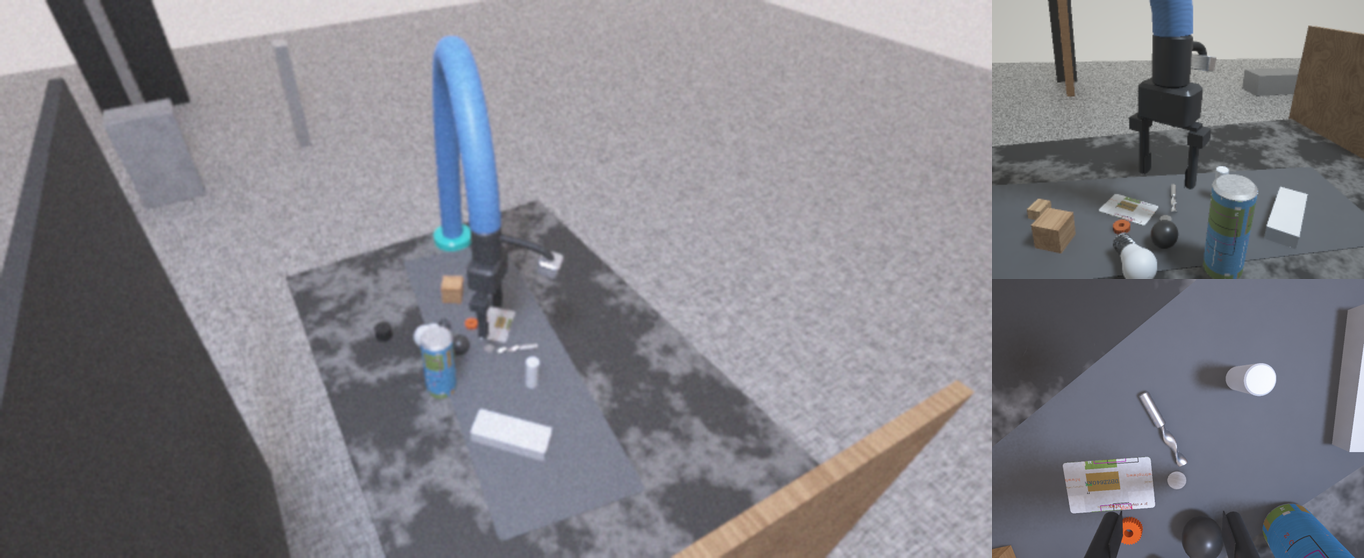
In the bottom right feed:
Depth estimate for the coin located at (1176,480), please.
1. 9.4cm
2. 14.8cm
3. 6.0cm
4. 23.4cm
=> 4
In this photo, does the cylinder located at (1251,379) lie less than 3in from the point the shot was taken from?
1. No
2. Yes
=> 1
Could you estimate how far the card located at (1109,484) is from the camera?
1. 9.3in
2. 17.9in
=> 1
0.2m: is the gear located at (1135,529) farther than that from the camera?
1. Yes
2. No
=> 1
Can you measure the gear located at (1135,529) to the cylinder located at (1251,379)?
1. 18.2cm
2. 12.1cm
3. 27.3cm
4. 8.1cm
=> 1
